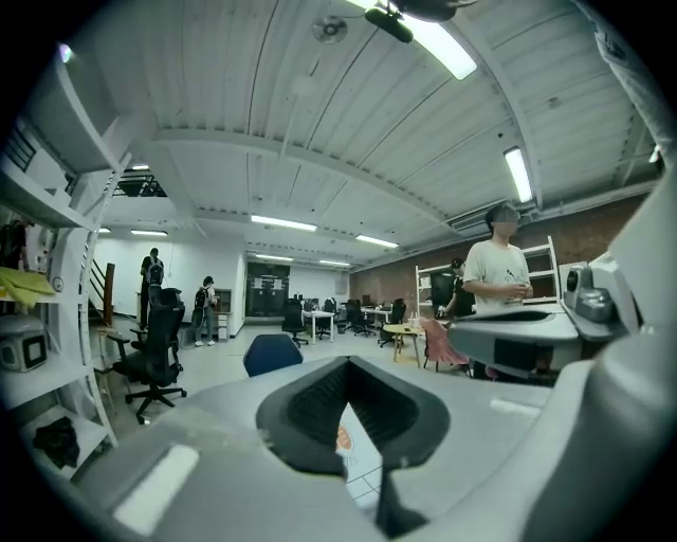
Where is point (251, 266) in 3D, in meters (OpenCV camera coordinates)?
(-3.172, -0.381, 5.003)

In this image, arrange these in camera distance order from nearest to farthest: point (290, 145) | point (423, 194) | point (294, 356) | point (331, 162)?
point (294, 356) → point (290, 145) → point (331, 162) → point (423, 194)

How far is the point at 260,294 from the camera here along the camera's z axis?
5.01 m

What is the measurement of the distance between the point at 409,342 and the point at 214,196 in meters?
5.38

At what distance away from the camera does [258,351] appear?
1.04m

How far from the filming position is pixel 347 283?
6.13 m

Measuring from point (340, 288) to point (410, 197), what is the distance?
4.25 metres

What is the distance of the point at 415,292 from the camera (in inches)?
178.22

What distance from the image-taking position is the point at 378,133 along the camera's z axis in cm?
138.5

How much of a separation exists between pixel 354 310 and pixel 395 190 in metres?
3.89

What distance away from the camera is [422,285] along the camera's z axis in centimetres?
372.1

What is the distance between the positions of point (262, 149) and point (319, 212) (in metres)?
1.77

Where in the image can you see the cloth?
(359,458)

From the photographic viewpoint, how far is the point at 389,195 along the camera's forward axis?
7.154 feet

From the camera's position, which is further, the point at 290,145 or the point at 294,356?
the point at 290,145

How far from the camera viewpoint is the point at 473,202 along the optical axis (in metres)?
2.34

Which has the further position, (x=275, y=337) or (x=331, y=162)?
(x=331, y=162)

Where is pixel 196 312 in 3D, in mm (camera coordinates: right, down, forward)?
(-3240, 778, 2720)
